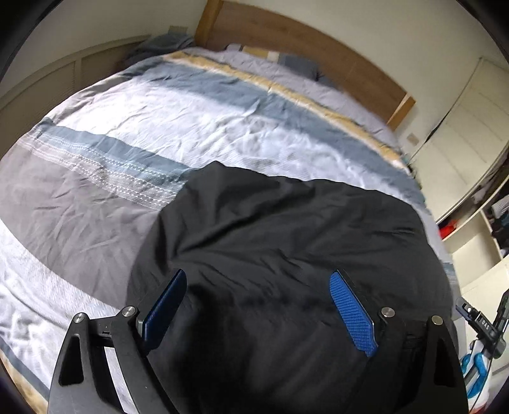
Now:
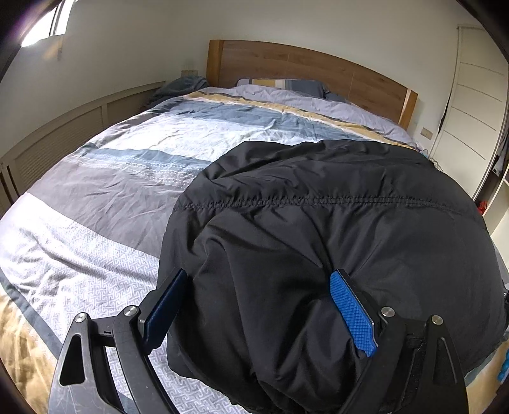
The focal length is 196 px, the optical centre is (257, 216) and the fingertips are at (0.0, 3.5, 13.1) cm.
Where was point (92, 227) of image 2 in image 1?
[44, 261]
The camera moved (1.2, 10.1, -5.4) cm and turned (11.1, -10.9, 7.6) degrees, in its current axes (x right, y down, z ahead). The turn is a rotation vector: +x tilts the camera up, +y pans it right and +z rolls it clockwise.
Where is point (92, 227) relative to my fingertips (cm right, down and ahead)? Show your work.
Same point in image 1: (44, 261)
Lens distortion: too large to triangulate
Depth ≈ 21.3 cm
Right of the camera ≈ -24.4 cm
Down from the camera ≈ 1.7 cm
Offset = (right, down, depth) − fingertips = (-24.4, 1.7, 21.3) − (0.0, 3.5, 13.1) = (-24.4, -1.8, 8.2) cm
Would the fingertips close on that exact spot? no
